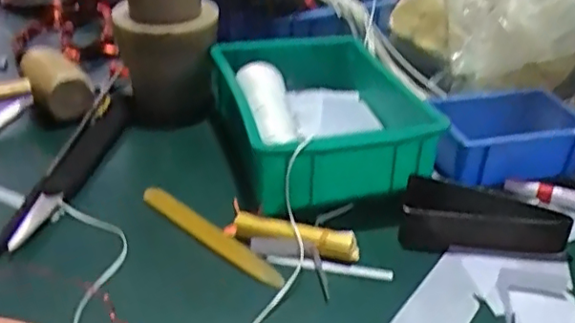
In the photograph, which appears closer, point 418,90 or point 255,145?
point 255,145

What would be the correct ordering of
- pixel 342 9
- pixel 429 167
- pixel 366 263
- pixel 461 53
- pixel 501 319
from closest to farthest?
pixel 501 319 < pixel 366 263 < pixel 429 167 < pixel 461 53 < pixel 342 9

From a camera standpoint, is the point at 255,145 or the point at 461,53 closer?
the point at 255,145

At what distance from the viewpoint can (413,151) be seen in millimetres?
521

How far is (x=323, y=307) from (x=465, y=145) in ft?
0.67

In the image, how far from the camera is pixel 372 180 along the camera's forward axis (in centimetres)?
52.6

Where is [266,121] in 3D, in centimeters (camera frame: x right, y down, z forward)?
(-2.0, -3.6, 55.4)

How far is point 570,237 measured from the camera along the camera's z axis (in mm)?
504

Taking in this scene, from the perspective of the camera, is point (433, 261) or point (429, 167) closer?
point (433, 261)

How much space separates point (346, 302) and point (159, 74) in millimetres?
307

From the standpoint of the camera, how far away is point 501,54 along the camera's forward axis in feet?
2.03

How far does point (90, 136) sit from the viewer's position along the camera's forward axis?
0.61 meters

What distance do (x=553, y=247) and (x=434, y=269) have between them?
0.10 meters

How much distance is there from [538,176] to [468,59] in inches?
6.18

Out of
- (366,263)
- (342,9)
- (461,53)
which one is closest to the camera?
(366,263)

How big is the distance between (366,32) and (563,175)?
27.4cm

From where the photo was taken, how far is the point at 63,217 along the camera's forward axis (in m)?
0.51

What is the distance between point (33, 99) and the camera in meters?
0.64

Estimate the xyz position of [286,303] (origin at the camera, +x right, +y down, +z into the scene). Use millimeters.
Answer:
(-1, 102, 437)

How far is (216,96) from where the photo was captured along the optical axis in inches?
26.42

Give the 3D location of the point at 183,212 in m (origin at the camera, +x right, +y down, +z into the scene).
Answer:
(-0.087, 0.043, 0.510)

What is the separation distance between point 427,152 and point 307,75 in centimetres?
19.7

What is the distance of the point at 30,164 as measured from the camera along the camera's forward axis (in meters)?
0.67
